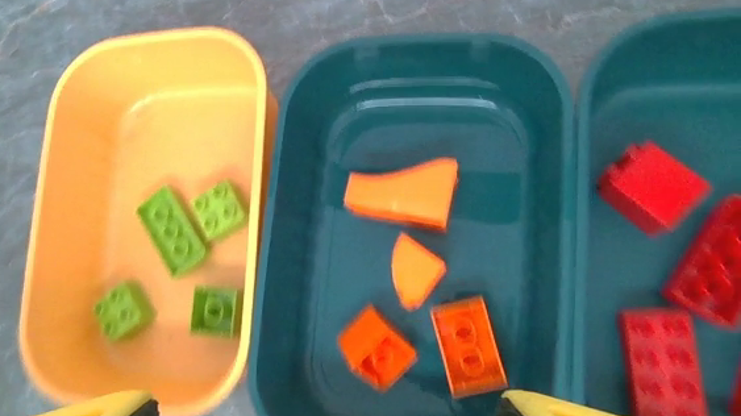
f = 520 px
1. Which thirds line would the light orange tub seen at (45, 238) have to cross the centre of the frame to reach: left or right?
Right.
2. If the photo were mistakenly rotated 180 degrees and then flipped top-to-bottom, which side of centre would the light orange tub seen at (45, 238) be on, right or left?
Right.
